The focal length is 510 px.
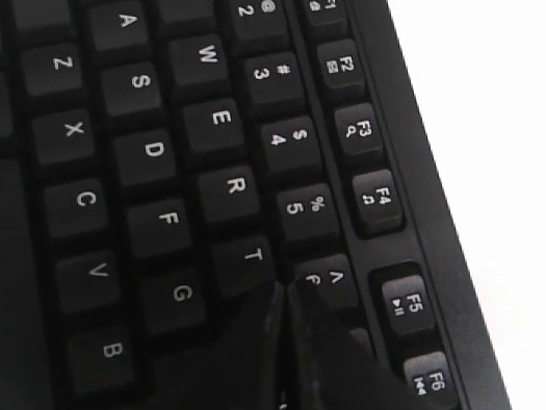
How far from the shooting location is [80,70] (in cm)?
13.8

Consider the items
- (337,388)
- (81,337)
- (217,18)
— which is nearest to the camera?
(337,388)

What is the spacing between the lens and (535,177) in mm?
156

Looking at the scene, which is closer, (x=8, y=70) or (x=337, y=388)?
(x=337, y=388)

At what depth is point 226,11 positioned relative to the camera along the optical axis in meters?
0.144

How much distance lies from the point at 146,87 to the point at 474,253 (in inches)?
4.11

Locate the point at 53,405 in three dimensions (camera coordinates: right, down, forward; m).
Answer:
(-0.051, 0.047, 0.122)

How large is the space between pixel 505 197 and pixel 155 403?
0.125m

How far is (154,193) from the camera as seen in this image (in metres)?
0.134

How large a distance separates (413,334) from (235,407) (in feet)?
0.249

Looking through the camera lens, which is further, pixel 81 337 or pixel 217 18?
pixel 217 18

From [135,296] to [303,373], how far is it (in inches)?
2.54

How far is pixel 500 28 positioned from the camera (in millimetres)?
165

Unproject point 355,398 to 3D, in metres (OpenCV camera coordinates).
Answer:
(0.011, 0.025, 0.068)

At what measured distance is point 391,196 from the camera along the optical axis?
0.443ft

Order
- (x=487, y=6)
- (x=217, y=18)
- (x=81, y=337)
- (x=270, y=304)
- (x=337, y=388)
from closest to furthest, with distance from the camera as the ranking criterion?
(x=337, y=388) < (x=270, y=304) < (x=81, y=337) < (x=217, y=18) < (x=487, y=6)

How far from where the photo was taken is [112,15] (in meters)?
0.141

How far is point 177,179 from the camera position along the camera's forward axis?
13.4 cm

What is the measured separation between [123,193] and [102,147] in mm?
14

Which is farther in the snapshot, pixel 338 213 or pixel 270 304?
pixel 338 213

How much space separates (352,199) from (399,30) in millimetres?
63

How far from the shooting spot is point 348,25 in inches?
5.76

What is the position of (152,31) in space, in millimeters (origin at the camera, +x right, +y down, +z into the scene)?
(-33, -48, 143)
